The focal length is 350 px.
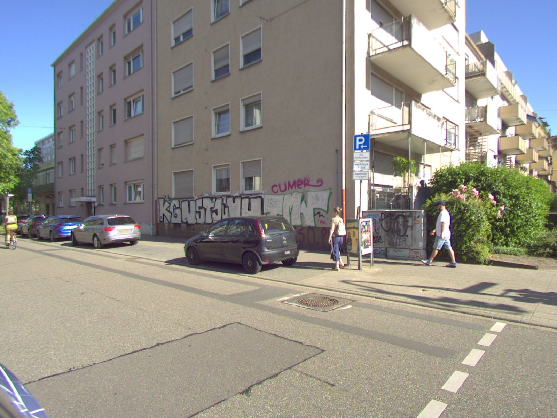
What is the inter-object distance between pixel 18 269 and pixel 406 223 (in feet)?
36.9

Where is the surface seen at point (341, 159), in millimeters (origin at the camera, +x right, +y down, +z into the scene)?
(2175, -1682, 11967)

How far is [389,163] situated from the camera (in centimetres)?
1375

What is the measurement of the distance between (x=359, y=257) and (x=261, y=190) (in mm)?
5595

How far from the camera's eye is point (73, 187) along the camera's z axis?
100 ft

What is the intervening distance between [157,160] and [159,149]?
1.97 feet

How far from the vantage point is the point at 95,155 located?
27.6m

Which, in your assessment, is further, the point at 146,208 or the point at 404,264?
the point at 146,208

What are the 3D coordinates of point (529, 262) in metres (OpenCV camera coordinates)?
(6.23, 1.29, 8.53)

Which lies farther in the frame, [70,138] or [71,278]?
[70,138]

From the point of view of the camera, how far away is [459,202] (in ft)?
30.7

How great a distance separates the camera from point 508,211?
9.93 m

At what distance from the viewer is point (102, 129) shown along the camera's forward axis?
27181mm

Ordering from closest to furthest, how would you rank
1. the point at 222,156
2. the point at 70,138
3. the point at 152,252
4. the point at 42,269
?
1. the point at 42,269
2. the point at 152,252
3. the point at 222,156
4. the point at 70,138

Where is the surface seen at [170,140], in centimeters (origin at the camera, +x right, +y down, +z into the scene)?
(-606, -376, 1964)

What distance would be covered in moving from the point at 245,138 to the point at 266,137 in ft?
4.48

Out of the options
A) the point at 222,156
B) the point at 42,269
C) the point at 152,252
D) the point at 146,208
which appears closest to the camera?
the point at 42,269

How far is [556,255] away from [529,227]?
1.45 meters

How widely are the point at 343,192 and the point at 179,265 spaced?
5.81 m

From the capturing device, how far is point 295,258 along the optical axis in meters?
9.51

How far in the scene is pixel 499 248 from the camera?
9852 mm

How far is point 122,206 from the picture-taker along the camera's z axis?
23777mm

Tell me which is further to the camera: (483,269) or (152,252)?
(152,252)
